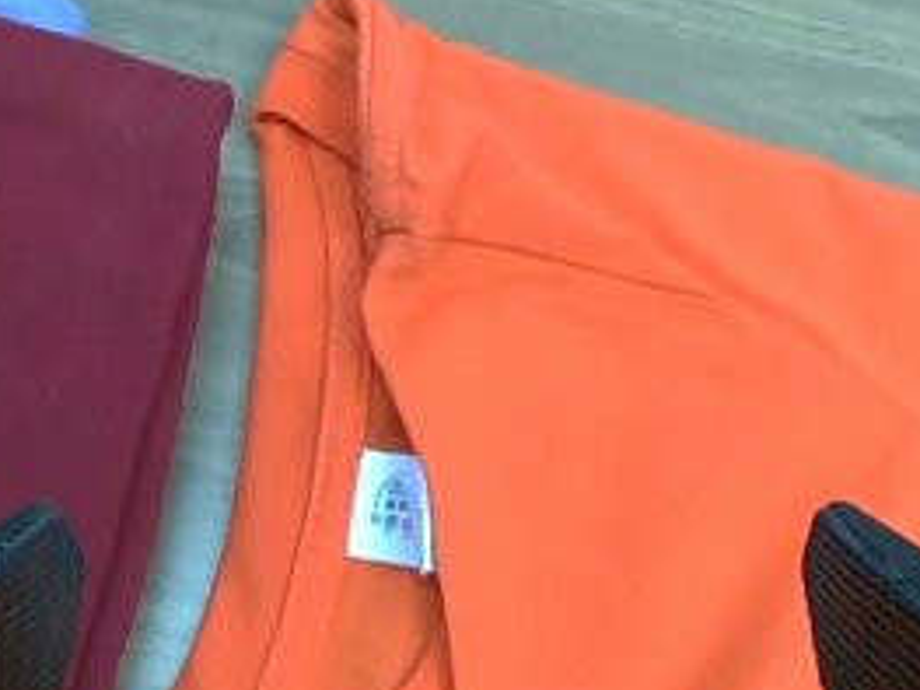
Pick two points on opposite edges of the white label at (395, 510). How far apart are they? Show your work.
Real span ~ 2.5 cm
Endpoints: (389, 561), (402, 453)
Span in the image = sqrt((402 - 389)**2 + (561 - 453)**2) = 109 px
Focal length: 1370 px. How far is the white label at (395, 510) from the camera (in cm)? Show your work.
Distance = focal length * real span / span in the image = 1370 * 2.5 / 109 = 31.4 cm
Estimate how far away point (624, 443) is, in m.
0.33
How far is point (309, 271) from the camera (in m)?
0.34
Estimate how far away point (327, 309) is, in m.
0.33
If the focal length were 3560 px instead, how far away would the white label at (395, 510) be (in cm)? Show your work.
Distance = focal length * real span / span in the image = 3560 * 2.5 / 109 = 81.7 cm
